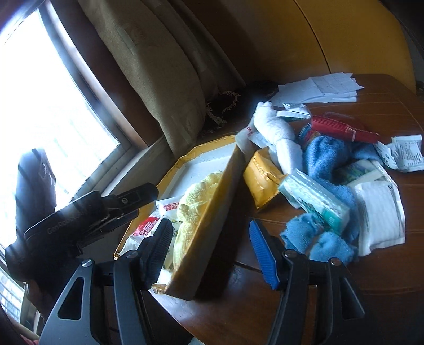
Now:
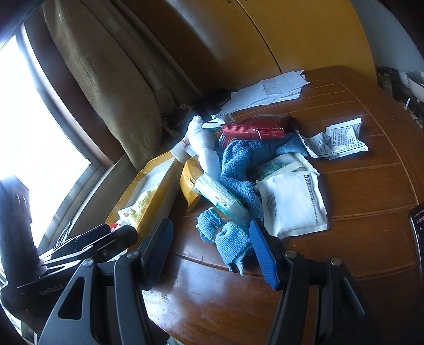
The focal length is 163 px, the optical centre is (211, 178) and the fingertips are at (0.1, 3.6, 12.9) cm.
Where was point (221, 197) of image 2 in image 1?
[331, 203]
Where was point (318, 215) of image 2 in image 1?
[401, 228]
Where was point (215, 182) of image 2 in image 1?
[317, 184]
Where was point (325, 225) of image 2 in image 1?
[404, 238]
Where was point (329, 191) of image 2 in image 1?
[405, 204]
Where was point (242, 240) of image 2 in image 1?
[345, 253]
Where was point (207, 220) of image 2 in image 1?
[303, 229]
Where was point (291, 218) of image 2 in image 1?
[382, 229]
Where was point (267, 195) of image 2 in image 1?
[358, 203]
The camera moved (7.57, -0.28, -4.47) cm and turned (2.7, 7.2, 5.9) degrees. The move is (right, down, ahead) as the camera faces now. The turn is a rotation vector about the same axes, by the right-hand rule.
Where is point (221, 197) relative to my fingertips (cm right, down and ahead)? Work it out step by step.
Same point in image 1: (331, 203)
Lens distortion: too large to triangulate
Estimated depth ≈ 16.1 cm
Right of the camera = (x - centre x) × depth / focal length = (221 - 211) × 16.1 / 163 = 1.0 cm
Down from the camera = (y - centre y) × depth / focal length = (197 - 178) × 16.1 / 163 = 1.9 cm
From the fingertips = (right, down, depth) - fingertips = (1.0, 1.9, 16.1) - (0.1, 3.6, 12.9) = (0.9, -1.7, 3.2) cm
Between the fingers? no
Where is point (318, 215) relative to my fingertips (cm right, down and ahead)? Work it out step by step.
Same point in image 1: (401, 228)
Lens distortion: too large to triangulate
Estimated depth ≈ 13.1 cm
Right of the camera ≈ 10.5 cm
Down from the camera ≈ 3.6 cm
From the fingertips = (right, down, depth) - fingertips = (10.5, 3.6, 13.1) - (0.1, 3.6, 12.9) = (10.4, 0.0, 0.2) cm
Between the fingers? no
